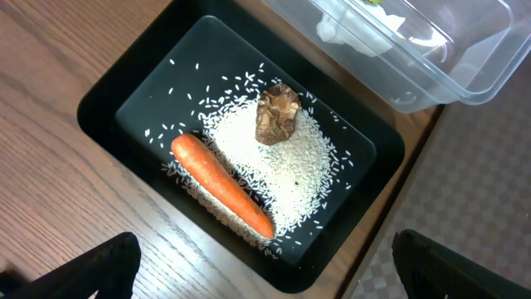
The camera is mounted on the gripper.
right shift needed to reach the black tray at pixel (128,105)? no
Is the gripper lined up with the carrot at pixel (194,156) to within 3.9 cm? no
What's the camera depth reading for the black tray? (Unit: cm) 28.4 cm
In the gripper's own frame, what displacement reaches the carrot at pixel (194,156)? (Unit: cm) left 6.8 cm / down 4.5 cm / forward 15.4 cm
